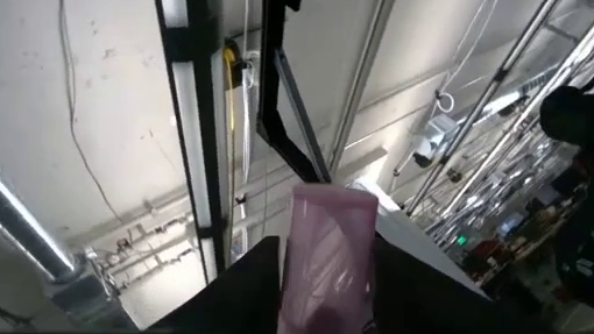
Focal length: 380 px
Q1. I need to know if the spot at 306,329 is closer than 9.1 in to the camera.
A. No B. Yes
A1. B

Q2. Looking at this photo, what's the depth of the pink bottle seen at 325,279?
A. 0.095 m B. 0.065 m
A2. A

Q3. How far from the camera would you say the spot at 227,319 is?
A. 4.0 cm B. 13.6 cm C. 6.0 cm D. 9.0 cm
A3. C

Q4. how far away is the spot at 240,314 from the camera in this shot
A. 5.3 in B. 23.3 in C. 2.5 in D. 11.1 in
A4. C

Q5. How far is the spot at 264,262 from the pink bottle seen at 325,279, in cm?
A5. 1.8 cm

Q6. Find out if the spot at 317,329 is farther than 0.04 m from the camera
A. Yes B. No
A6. A

